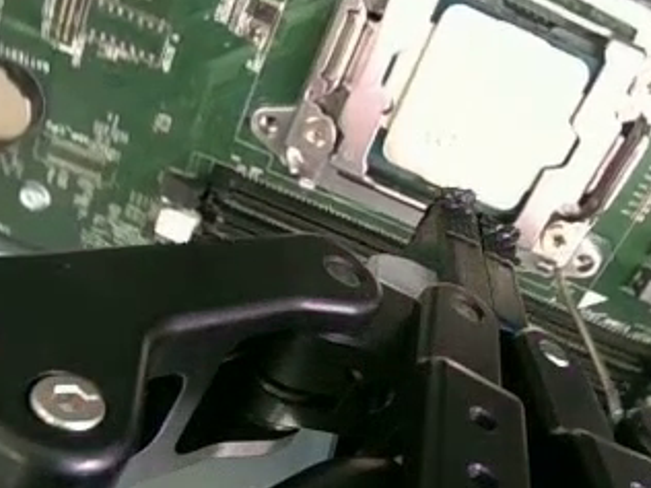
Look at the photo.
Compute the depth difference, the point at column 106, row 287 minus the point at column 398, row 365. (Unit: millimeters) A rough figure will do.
About -20 millimetres.
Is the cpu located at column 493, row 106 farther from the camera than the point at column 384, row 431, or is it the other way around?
The cpu located at column 493, row 106.
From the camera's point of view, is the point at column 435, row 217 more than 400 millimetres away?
No.
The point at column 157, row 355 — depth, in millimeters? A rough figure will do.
About 87 millimetres.
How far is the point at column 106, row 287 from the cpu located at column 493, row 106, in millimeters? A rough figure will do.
About 133 millimetres.
